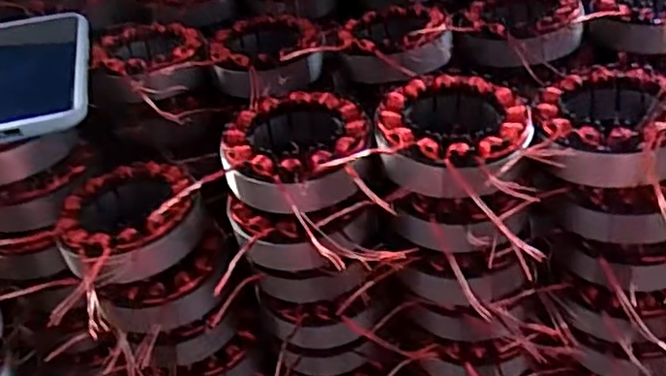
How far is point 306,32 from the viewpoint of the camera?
1.603ft

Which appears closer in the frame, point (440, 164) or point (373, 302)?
point (440, 164)

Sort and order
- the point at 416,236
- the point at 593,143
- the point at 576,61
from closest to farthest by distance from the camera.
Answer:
the point at 593,143 → the point at 416,236 → the point at 576,61

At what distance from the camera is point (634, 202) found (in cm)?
36.0

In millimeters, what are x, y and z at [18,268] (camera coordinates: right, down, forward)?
(-217, 56, 458)

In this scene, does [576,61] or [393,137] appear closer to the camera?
[393,137]

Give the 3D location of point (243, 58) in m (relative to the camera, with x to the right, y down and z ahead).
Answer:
(-0.063, -0.091, 0.465)

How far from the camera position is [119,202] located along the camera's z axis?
429mm

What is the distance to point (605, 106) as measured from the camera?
1.299 feet

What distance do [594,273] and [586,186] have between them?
6.9cm

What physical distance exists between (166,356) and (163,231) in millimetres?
84

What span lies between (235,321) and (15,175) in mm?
172

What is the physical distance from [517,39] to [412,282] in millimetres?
187

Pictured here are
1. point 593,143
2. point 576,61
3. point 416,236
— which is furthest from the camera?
point 576,61

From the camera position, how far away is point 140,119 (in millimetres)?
484

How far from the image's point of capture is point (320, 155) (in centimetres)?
36.3

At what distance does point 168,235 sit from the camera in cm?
38.4

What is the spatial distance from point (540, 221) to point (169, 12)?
363mm

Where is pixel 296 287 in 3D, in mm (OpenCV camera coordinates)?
(-23, 62, 413)

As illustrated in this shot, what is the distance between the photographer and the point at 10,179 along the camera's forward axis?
0.411m

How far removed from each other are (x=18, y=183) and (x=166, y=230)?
0.109 m

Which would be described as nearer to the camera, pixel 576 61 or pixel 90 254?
pixel 90 254

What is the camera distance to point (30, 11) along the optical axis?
1.930 ft
